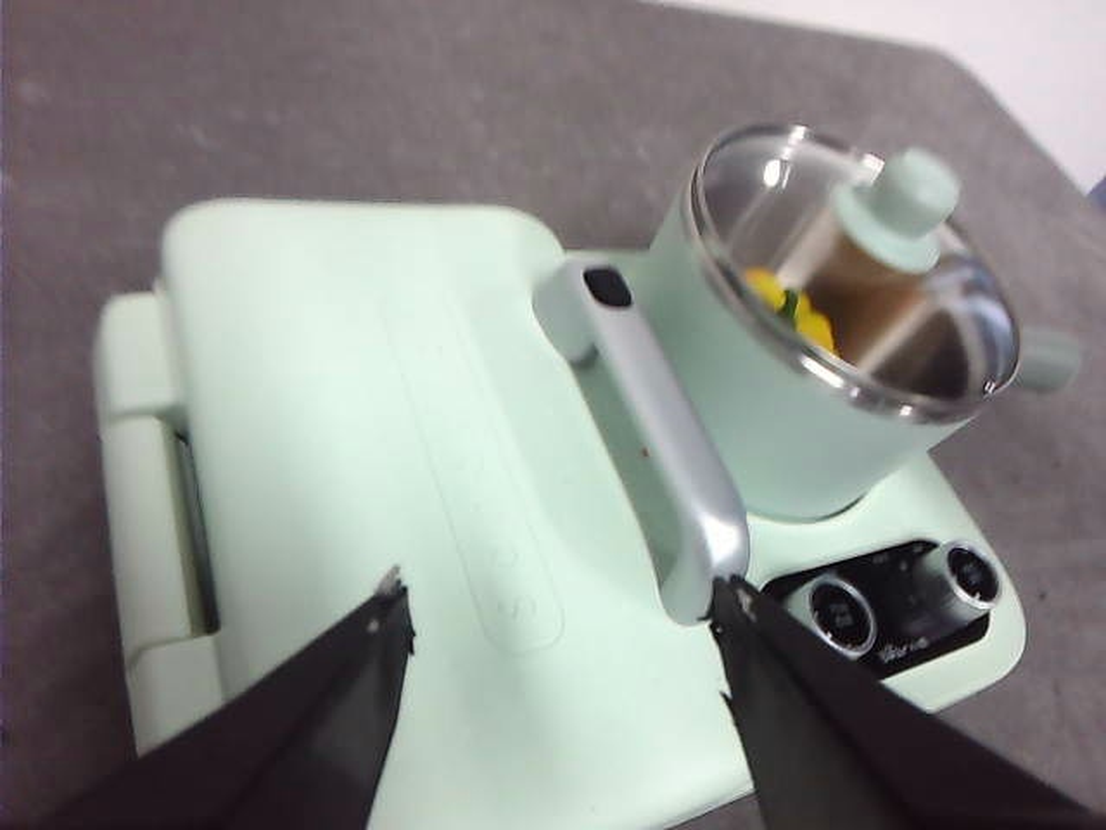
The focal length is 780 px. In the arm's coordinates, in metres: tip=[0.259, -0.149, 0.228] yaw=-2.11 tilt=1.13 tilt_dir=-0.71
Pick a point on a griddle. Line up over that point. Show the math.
Griddle: at (562, 593)
Spot straight below the gripper: (427, 816)
Gap right in the picture ≈ 0.035 m
Gap up in the picture ≈ 0.068 m
Picture right, in the arm's axes = (cos(yaw), sin(yaw)) = (cos(-2.11), sin(-2.11)) = (-0.513, -0.858)
Picture up, in the arm's axes = (-sin(yaw), cos(yaw)) = (0.858, -0.513)
Move = gap right × picture right + gap up × picture up = 0.035 × (-0.513, -0.858) + 0.068 × (0.858, -0.513) = (0.040, -0.065) m
New position = tip + move = (0.259, -0.149) + (0.040, -0.065) = (0.299, -0.214) m
Length of the move = √(0.040² + (-0.065)²) = 0.076 m
Lined up already (within 0.02 m)? 0.076 ≥ 0.02, so no
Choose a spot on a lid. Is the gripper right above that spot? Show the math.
Lid: at (864, 260)
Spot straight below the gripper: (427, 816)
Gap right in the picture ≈ 0.141 m
Gap up in the picture ≈ 0.201 m
Picture right, in the arm's axes = (cos(yaw), sin(yaw)) = (cos(-2.11), sin(-2.11)) = (-0.513, -0.858)
Picture up, in the arm's axes = (-sin(yaw), cos(yaw)) = (0.858, -0.513)
Move = gap right × picture right + gap up × picture up = 0.141 × (-0.513, -0.858) + 0.201 × (0.858, -0.513) = (0.100, -0.224) m
New position = tip + move = (0.259, -0.149) + (0.100, -0.224) = (0.359, -0.373) m
Length of the move = √(0.100² + (-0.224)²) = 0.245 m
Lined up (within 0.02 m)? 0.245 ≥ 0.02, so no
